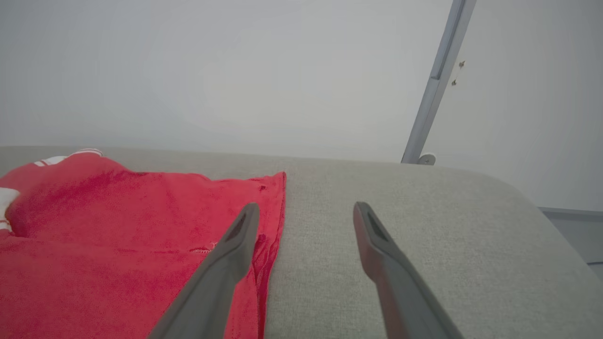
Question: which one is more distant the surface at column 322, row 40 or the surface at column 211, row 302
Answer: It would be the surface at column 322, row 40.

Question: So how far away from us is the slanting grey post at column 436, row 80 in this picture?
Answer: Around 50.7 centimetres.

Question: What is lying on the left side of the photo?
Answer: It is a piece of red cloth, possibly a garment, with some white on it.

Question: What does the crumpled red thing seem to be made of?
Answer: It seems to be made of soft fabric.

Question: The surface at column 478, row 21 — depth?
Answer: Maybe 44.1 centimetres.

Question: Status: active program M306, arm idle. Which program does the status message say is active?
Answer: M306

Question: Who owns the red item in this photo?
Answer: The photo doesn't show who owns it, so I can't tell.

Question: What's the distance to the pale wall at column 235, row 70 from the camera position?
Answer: Roughly 47.1 centimetres.

